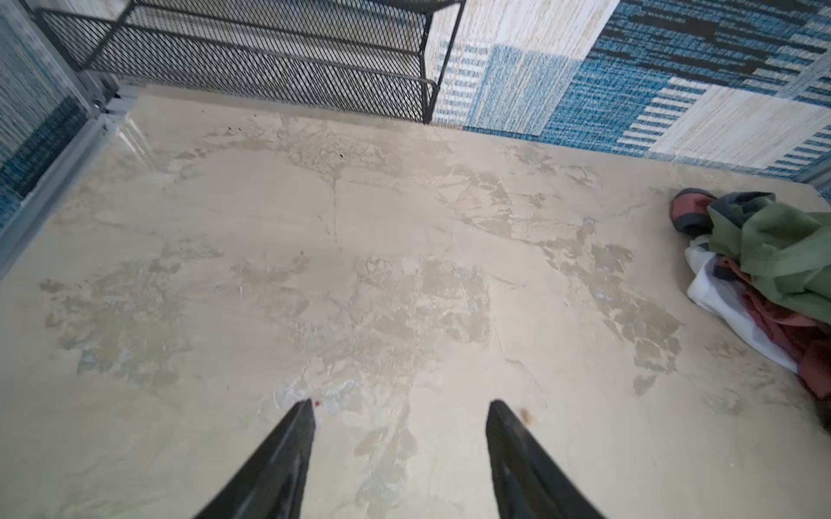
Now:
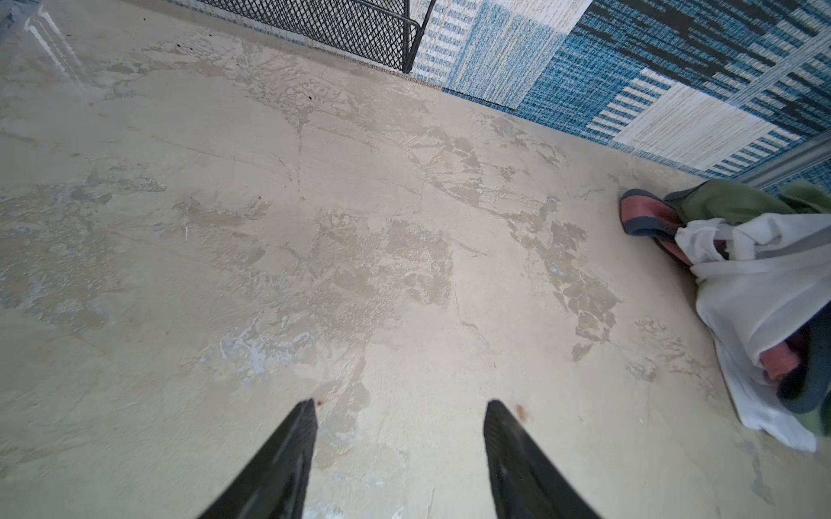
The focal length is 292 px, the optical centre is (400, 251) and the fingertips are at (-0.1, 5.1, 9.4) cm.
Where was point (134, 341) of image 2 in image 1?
[201, 396]
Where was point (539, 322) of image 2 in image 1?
[591, 355]
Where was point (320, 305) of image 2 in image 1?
[363, 352]
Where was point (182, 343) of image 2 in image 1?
[241, 396]
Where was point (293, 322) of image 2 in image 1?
[338, 370]
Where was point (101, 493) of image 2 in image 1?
out of view
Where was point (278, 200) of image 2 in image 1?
[318, 253]
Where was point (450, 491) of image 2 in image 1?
out of view
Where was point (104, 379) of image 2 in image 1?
[176, 434]
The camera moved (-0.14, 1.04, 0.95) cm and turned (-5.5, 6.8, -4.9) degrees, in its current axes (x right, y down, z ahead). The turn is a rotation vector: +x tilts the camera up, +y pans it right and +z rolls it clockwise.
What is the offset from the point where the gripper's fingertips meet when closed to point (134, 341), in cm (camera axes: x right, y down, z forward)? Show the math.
In image 1: (201, 396)
Lens distortion: small, but non-square pixels can throw off triangulation
Depth by eye ~ 20.0 cm
Right of the camera ~ -18.2 cm
Down from the camera ~ 5.8 cm
Offset = (right, down, depth) - fingertips = (-18.2, 5.8, 20.0) - (-0.1, 5.1, 9.4) = (-18.1, 0.7, 10.6) cm
Is that point where the fingertips would close? no
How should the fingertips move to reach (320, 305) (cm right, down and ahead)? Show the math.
In image 1: (363, 352)
Lens distortion: small, but non-square pixels can throw off triangulation
Depth by eye ~ 24.8 cm
Right of the camera ~ -6.7 cm
Down from the camera ~ 4.4 cm
Offset = (right, down, depth) - fingertips = (-6.7, 4.4, 24.8) - (-0.1, 5.1, 9.4) = (-6.6, -0.7, 15.4) cm
Is that point where the fingertips would close? no
